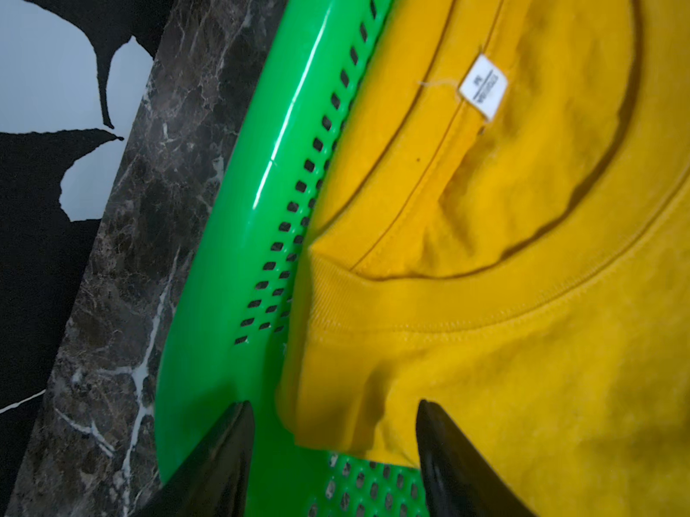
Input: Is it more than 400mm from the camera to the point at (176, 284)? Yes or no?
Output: no
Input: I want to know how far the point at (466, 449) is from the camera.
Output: 73mm
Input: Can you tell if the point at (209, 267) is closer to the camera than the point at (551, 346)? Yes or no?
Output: yes
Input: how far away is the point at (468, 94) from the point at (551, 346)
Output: 98mm
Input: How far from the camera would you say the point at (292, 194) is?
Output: 100mm
